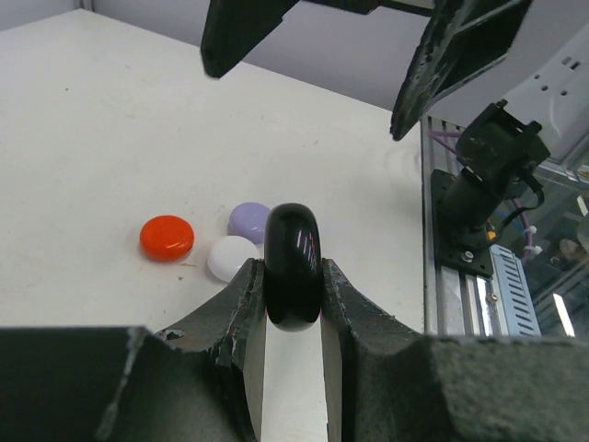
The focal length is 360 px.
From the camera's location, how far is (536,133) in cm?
36.2

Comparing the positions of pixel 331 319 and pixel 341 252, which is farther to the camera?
pixel 341 252

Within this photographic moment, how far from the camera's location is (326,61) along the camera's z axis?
0.695 m

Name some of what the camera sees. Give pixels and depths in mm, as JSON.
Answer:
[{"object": "metal rail", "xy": [460, 295], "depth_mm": 396}, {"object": "glossy black round case", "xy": [293, 241], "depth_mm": 124}]

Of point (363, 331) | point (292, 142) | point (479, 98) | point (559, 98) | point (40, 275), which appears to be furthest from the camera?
point (479, 98)

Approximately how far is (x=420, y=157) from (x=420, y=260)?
0.237 metres

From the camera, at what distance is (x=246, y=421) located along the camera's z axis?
0.279ft

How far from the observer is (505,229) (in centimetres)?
50.4

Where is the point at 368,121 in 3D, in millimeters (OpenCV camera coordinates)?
(130, -183, 637)

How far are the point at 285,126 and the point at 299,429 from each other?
424mm

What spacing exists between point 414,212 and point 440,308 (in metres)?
0.147

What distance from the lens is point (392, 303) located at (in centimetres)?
36.2

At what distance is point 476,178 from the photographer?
1.400 feet

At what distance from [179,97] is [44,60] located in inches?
8.16

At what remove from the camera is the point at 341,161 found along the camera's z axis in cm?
52.5

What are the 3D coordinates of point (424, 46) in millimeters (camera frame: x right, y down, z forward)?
(39, -54, 107)

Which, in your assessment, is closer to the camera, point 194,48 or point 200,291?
point 200,291

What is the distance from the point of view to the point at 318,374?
0.292 meters
